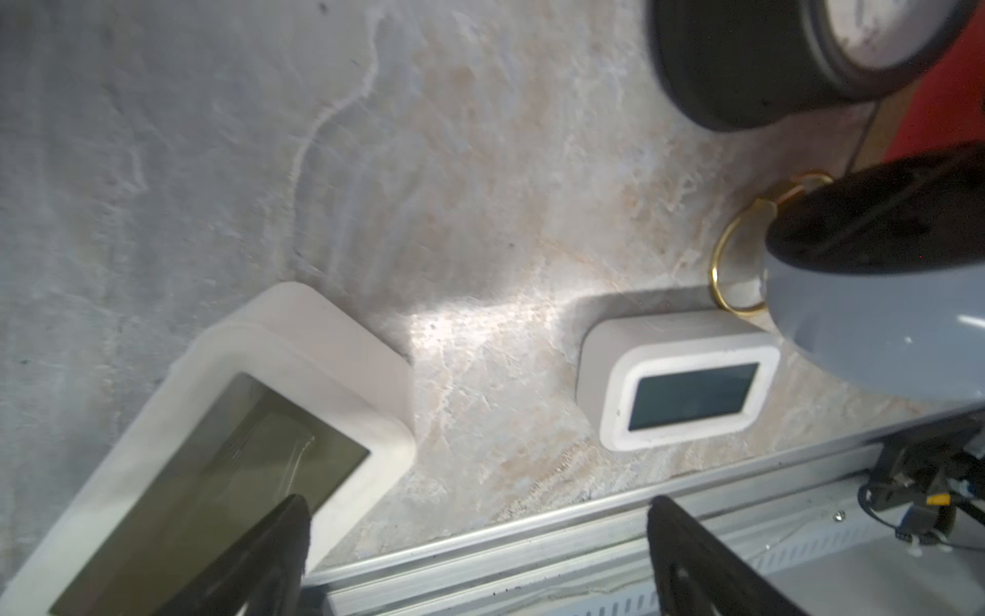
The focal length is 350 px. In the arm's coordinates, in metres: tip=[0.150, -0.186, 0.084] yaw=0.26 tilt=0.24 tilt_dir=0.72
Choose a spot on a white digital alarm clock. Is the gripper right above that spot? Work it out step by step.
White digital alarm clock: pixel (675, 375)
Spot straight below the gripper: (452, 372)
Gap right in the picture ≈ 0.094 m
Gap up in the picture ≈ 0.003 m
Picture right, in the arm's axes = (cos(yaw), sin(yaw)) = (cos(0.26), sin(0.26)) = (0.966, 0.257)
Picture up, in the arm's axes = (-sin(yaw), cos(yaw)) = (-0.257, 0.966)
Move = gap right × picture right + gap up × picture up = 0.094 × (0.966, 0.257) + 0.003 × (-0.257, 0.966) = (0.090, 0.027) m
Goal = tip + move = (0.150, -0.186) + (0.090, 0.027) = (0.240, -0.159) m
Distance to move = √(0.090² + 0.027²) = 0.094 m
Lined up (within 0.02 m)? 0.094 ≥ 0.02, so no
